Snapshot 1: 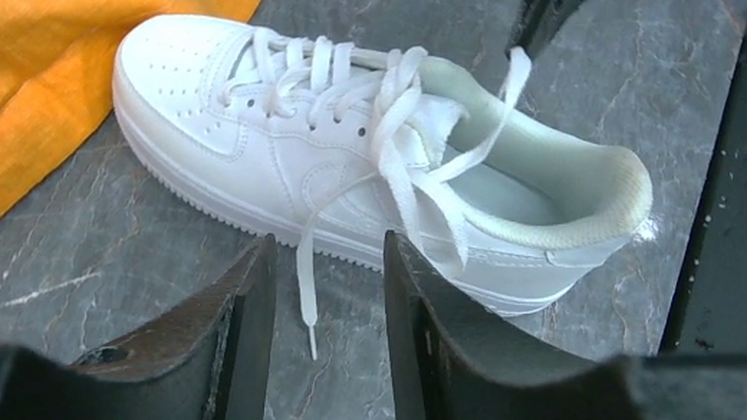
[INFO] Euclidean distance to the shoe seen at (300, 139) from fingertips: 119 millimetres
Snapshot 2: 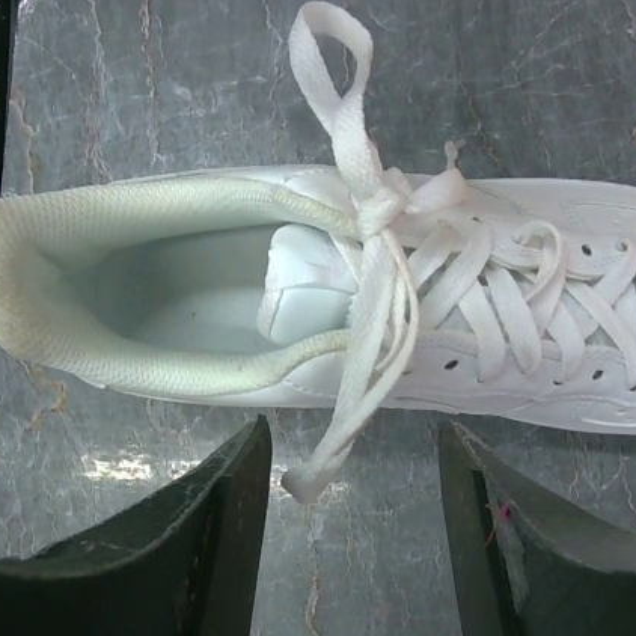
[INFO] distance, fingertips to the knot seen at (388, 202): 59 millimetres
